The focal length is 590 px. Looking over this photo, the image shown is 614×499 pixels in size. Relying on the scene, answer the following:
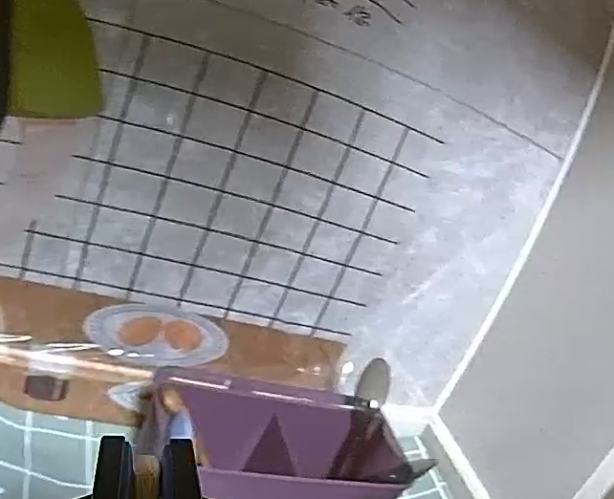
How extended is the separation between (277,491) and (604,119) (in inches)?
16.57

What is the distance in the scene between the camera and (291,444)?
1.417 feet

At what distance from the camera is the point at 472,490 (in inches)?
19.93

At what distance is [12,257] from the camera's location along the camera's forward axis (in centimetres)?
37.5

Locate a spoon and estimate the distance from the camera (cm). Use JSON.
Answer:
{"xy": [373, 382], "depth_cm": 44.0}

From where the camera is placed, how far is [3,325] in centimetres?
39.4

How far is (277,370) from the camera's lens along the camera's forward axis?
1.648ft

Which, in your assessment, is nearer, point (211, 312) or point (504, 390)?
point (211, 312)

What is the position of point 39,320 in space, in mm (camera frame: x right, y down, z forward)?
(-198, 52, 403)

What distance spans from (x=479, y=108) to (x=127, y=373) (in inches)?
14.00

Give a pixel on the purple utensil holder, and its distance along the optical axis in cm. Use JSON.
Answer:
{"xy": [291, 495], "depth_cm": 35.2}

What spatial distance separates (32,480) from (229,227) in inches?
9.19

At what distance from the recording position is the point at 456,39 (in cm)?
42.3

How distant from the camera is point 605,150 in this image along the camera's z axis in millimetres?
479

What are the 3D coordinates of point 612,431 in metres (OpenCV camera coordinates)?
(0.255, 0.133, 0.412)

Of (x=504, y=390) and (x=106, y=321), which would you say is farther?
(x=504, y=390)

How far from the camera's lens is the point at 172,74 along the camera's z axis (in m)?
0.362

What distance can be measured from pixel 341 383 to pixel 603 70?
15.21 inches

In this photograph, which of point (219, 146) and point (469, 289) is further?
point (469, 289)
